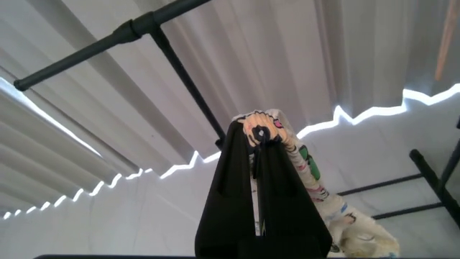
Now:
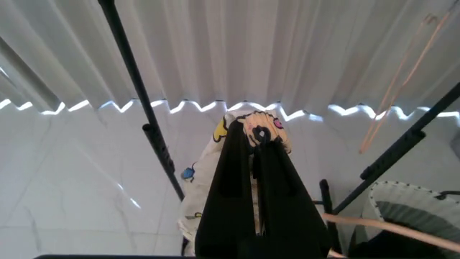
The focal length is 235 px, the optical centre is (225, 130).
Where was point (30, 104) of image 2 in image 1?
[120, 175]
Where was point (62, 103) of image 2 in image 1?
[140, 168]
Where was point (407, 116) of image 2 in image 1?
out of view
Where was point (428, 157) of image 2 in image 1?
out of view
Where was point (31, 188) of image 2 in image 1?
[137, 248]
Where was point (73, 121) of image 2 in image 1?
[153, 179]
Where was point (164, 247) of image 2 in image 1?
out of view
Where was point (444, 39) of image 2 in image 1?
out of view
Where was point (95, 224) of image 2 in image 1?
out of view
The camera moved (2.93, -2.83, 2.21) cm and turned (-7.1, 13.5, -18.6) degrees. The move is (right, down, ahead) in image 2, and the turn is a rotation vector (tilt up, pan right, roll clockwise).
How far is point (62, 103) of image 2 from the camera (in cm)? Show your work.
Match in image 1: (140, 168)
Lens distortion: small
Corrected for the turn = (140, 168) rotated by (7.1, -13.5, 18.6) degrees = (68, 100)
Shift in x = 68 − 62 = 6 px, too small to triangulate
Estimated depth ≈ 157.4 cm
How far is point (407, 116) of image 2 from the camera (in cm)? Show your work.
Match in image 1: out of view, so can't triangulate
Estimated depth ≈ 150.3 cm
